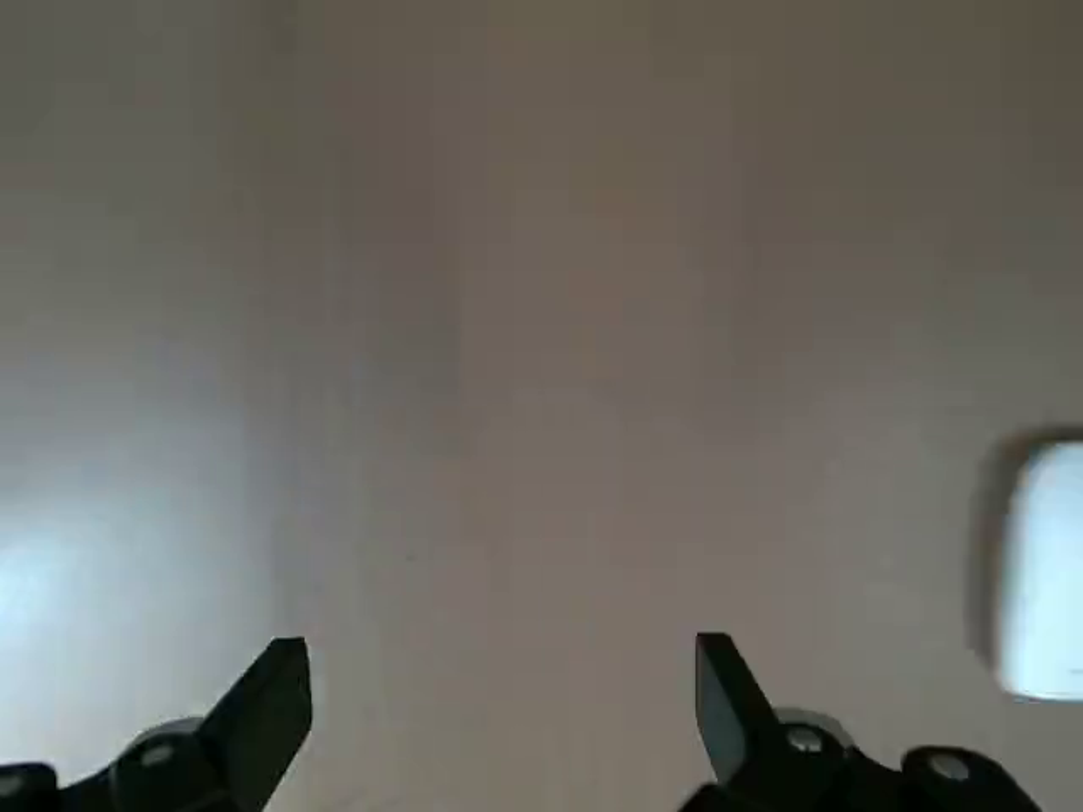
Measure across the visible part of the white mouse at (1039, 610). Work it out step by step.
Actual size ≈ 10.3 cm
Endpoints: (1039, 452), (1039, 696)
Size in pixels = 696 − 452 = 244 px
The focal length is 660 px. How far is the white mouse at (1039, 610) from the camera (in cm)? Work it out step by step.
Depth = focal length × actual size ÷ size in pixels = 660 × 10.3 ÷ 244 = 27.9 cm
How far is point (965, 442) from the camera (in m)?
0.261
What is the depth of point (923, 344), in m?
0.254
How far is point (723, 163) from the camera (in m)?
0.246
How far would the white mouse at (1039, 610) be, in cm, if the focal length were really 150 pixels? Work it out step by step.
Depth = focal length × actual size ÷ size in pixels = 150 × 10.3 ÷ 244 = 6.3 cm
